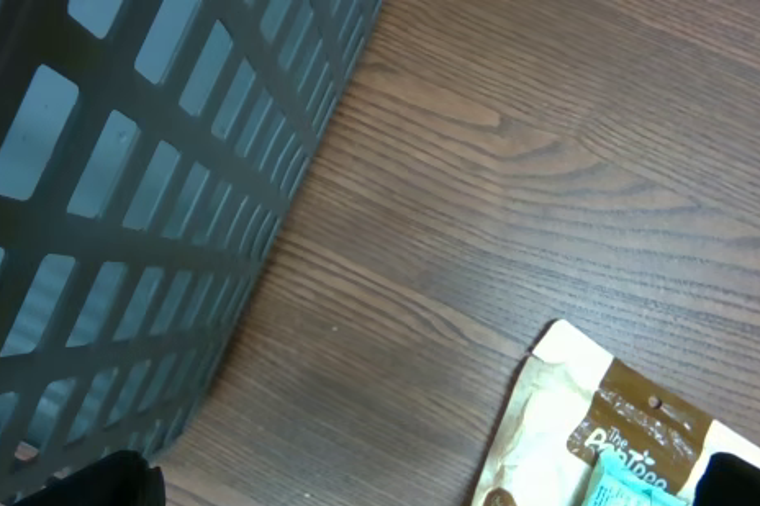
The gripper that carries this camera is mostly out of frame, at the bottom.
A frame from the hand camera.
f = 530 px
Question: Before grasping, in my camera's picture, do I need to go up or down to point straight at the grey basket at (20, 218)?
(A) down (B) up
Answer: B

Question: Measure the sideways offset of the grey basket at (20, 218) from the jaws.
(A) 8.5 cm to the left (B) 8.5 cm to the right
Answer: A

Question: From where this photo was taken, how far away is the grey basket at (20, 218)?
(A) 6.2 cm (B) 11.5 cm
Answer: B

